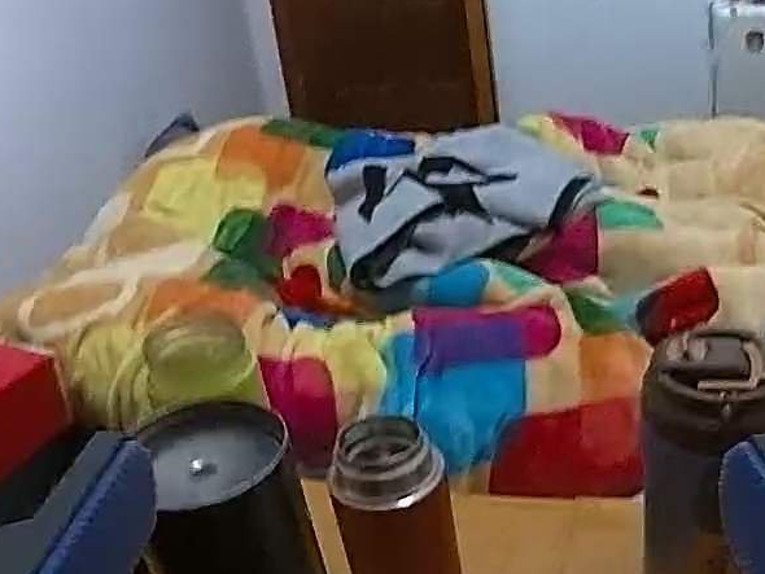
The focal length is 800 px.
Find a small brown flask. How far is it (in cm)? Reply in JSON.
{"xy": [398, 530], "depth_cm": 37.5}
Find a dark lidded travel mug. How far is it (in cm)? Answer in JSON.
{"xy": [703, 478], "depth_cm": 35.3}
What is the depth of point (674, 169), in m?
1.208
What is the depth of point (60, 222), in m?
1.970
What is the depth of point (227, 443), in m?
0.267
